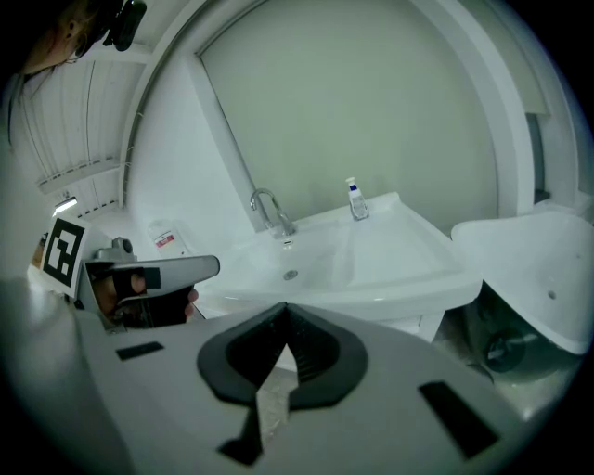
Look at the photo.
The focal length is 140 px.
Of point (167,183) and point (254,212), which is a longer way from the camera? Use a full sentence.
Of point (167,183) and point (254,212), the one farther from the camera is point (167,183).
Work out how far point (277,179) is from the camera's viewpoint. (in centimetres) Use a full sentence.
Relative to the camera, point (277,179) sits at a depth of 80.4 centimetres.
Measure the straight-line distance from point (406,239) to point (277,179). (in centimetres) Use a full sentence.
From point (406,239) to point (277,179) it is 72.0 centimetres.
I'm wondering how far point (214,262) is from point (325,138). (in centimetres) Use a full sentence.
Point (214,262) lies at a distance from point (325,138) of about 75.2 centimetres.
Give the depth of point (325,138) relative to the camera. (in centimetres) Use a full sentence.
The photo places point (325,138) at a depth of 61.6 centimetres.
Give me the depth of point (406,239). (in centimetres) Use a full sentence.
Point (406,239) lies at roughly 29.0 centimetres from the camera.
